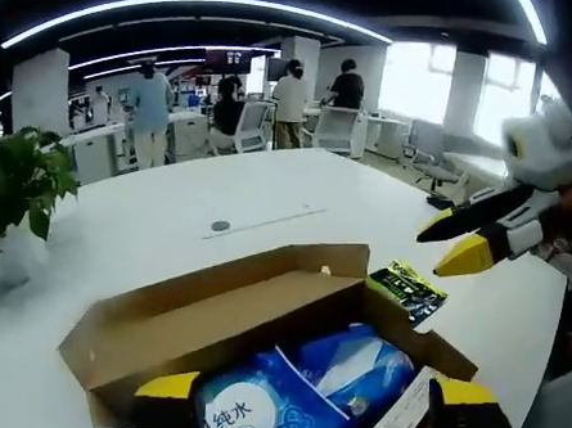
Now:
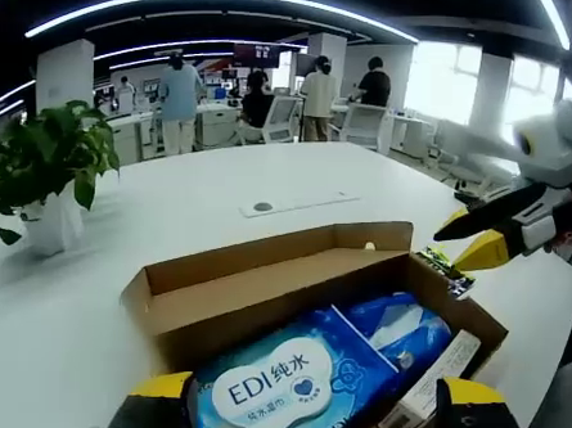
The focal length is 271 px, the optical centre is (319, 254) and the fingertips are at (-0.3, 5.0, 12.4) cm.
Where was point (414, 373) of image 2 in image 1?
[367, 421]
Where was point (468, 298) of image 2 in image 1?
[431, 331]
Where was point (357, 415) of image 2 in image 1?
out of view
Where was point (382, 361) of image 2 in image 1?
[330, 409]
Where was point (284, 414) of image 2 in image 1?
out of view
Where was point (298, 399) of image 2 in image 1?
out of view
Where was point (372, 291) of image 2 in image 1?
[325, 322]
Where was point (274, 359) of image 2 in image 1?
[216, 406]
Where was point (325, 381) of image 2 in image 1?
out of view
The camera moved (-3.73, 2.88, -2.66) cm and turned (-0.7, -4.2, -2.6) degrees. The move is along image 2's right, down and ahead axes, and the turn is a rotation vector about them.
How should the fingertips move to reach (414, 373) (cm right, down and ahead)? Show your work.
In image 1: (367, 421)
Lens distortion: too large to triangulate
Depth by eye ≈ 21.9 cm
Right of the camera ≈ 8.7 cm
Down from the camera ≈ 10.8 cm
From the fingertips = (right, down, depth) − fingertips = (8.7, 10.8, 21.9) − (-0.3, 5.0, 12.4) = (9.0, 5.8, 9.5) cm
Is that point where the fingertips would close? no
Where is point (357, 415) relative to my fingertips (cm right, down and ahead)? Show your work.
In image 1: out of view, so can't triangulate
Depth by eye ≈ 19.1 cm
Right of the camera ≈ 3.2 cm
Down from the camera ≈ 13.1 cm
From the fingertips = (right, down, depth) − fingertips = (3.2, 13.1, 19.1) − (-0.3, 5.0, 12.4) = (3.5, 8.1, 6.7) cm
Is that point where the fingertips would close? no
